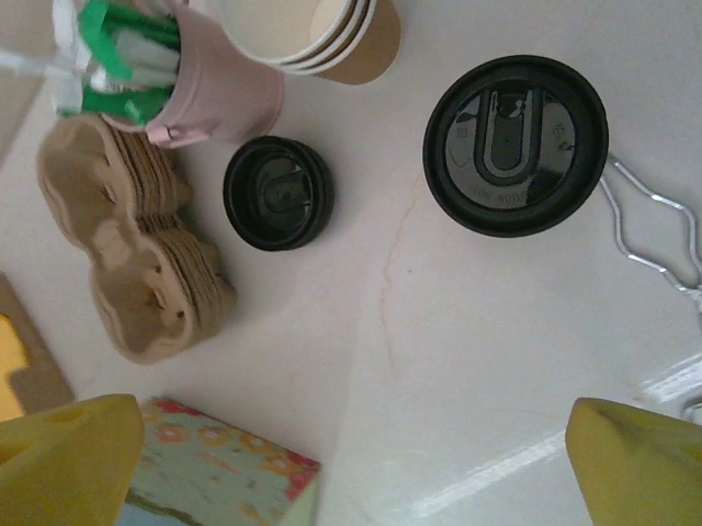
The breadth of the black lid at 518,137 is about 8.7 cm.
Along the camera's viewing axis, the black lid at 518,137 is 20.2 cm out.
